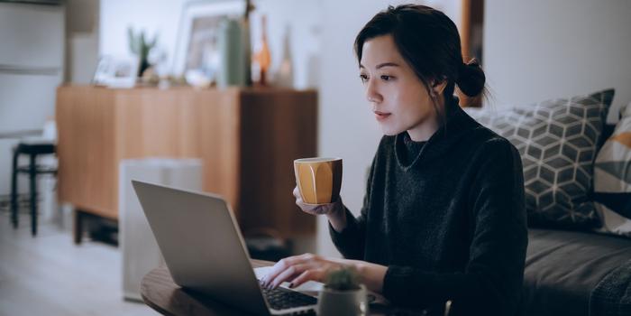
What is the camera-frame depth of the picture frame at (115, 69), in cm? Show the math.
Opposite edges: (95, 71), (137, 71)
Physical span across the view ≈ 28.5 cm
Apparent span = 137 - 95 = 42 px
Focal length ≈ 720 px
Distance = focal length · physical span / apparent span = 720 · 28.5 / 42 = 488.6 cm
